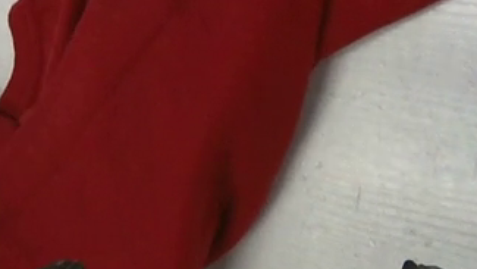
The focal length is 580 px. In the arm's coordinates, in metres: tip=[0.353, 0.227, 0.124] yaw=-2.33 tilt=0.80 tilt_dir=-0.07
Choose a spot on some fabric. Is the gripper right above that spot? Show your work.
Fabric: at (175, 30)
Where the gripper would land: (391, 151)
Offset right in the image ~ -0.098 m
Offset up in the image ~ 0.048 m
Image right, in the arm's axes = (cos(yaw), sin(yaw)) = (cos(-2.33), sin(-2.33)) = (-0.688, -0.725)
Image up, in the arm's axes = (-sin(yaw), cos(yaw)) = (0.725, -0.688)
Move = offset right * image right + offset up * image up = -0.098 * (-0.688, -0.725) + 0.048 * (0.725, -0.688) = (0.102, 0.038) m
Target = tip + move = (0.353, 0.227) + (0.102, 0.038) = (0.455, 0.265) m
Length of the move = sqrt(0.102**2 + 0.038**2) = 0.109 m
Lined up (within 0.02 m)? 0.109 >= 0.02, so no
